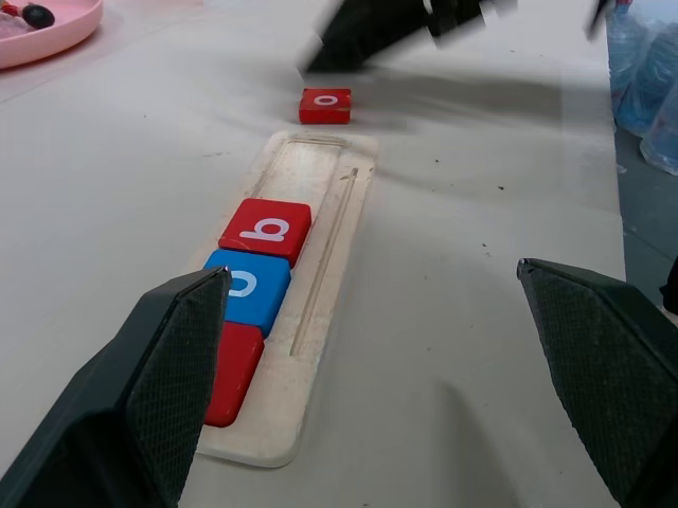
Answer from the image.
<question>Determine whether pixel (17, 83) or the wooden tray near (319, 307) is closer to the camera. Format: JSON</question>
<answer>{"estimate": "wooden tray near (319, 307)"}</answer>
<question>Which one is deeper in the image, pixel (596, 186) or pixel (392, 106)? Format: JSON</question>
<answer>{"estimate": "pixel (392, 106)"}</answer>
<question>I want to know how far pixel (566, 93) is from the camera. (Unit: m) Format: JSON</question>
<answer>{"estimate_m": 0.279}</answer>
<question>distance from camera to pixel (200, 93), in m? Format: JSON</question>
<answer>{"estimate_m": 0.289}</answer>
<question>Can you tell how far pixel (296, 331) is from the camera, in m? Format: JSON</question>
<answer>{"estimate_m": 0.138}</answer>
<question>Quick one: depth of pixel (626, 359), in m? Format: JSON</question>
<answer>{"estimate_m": 0.065}</answer>
<question>Distance between pixel (296, 331) and the wooden tray near (319, 307) please
(Unit: m) Format: JSON</question>
<answer>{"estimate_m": 0.013}</answer>
